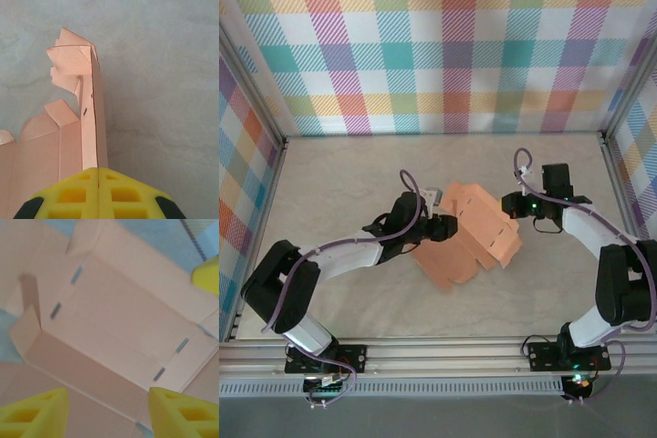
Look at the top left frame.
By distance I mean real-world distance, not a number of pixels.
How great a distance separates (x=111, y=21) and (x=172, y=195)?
25.5 cm

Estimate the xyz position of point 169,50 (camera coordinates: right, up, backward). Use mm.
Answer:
(73, 73, -228)

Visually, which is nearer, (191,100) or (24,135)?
(191,100)

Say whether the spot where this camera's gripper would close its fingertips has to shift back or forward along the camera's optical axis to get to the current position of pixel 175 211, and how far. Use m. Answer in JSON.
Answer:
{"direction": "back", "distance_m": 0.036}

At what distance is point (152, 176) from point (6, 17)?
0.531 metres

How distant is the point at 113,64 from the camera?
26.0cm

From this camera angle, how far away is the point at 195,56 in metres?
0.211

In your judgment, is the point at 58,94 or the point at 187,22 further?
the point at 58,94

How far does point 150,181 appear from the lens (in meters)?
0.194

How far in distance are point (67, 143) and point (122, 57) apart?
0.146m

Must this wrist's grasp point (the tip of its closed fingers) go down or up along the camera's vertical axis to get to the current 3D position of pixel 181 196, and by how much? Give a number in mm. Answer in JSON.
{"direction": "down", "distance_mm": 49}

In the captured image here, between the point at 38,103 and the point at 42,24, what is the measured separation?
186 mm

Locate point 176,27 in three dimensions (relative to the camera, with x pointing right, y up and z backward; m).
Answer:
(0.084, 0.103, -0.232)

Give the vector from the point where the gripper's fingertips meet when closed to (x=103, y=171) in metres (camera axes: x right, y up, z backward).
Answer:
(0.003, 0.006, 0.008)

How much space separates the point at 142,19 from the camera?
0.259 m

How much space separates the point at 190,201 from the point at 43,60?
1.045 feet

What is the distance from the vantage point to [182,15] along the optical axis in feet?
0.764

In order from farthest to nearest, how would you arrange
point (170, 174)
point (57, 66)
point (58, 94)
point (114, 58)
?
point (58, 94) → point (114, 58) → point (170, 174) → point (57, 66)

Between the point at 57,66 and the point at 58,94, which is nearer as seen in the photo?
the point at 57,66

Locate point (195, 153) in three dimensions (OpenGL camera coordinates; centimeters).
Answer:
(8.5, -4.3, -18.4)

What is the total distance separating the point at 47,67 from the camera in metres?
0.326

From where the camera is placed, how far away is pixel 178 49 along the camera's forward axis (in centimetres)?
22.3

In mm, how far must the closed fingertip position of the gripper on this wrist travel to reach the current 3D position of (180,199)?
124

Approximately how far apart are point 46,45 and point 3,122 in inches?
6.94

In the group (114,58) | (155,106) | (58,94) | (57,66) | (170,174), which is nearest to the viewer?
(57,66)

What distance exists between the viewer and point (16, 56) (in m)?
0.386

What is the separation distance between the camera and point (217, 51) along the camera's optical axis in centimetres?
20.2
